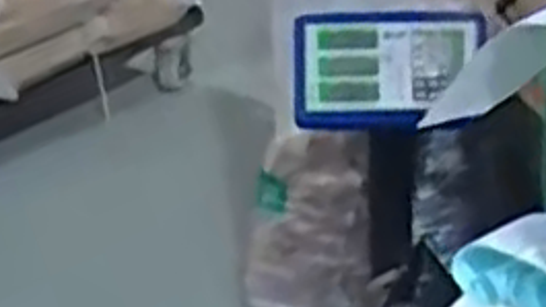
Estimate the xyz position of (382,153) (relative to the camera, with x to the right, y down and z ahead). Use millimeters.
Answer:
(152, 0, 1739)

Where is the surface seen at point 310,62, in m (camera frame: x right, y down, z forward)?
(0.045, -0.108, 1.504)

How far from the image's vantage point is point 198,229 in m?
1.857

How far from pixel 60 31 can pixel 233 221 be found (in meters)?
0.718

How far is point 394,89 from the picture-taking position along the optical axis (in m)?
1.561

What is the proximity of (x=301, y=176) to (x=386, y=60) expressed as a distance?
0.983 feet

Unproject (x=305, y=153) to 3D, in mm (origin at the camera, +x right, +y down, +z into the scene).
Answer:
(47, 0, 1773)

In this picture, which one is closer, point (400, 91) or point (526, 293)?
point (526, 293)

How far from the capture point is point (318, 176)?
1794 millimetres

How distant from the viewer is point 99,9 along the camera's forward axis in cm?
246.1

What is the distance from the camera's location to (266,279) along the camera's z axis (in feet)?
6.066

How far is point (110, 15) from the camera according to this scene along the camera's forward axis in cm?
251.0

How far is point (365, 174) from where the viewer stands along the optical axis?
1769 mm

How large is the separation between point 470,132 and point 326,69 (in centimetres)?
38.7

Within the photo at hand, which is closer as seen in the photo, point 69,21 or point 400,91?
point 400,91

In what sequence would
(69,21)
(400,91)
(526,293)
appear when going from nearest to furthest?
1. (526,293)
2. (400,91)
3. (69,21)

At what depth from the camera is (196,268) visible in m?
1.788

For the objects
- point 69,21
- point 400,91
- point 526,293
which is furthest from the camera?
point 69,21

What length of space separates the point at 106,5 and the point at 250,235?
2.756 feet

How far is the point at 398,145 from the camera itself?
1.747 metres

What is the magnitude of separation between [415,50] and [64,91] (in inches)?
47.28

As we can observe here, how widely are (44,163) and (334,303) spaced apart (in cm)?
81.3
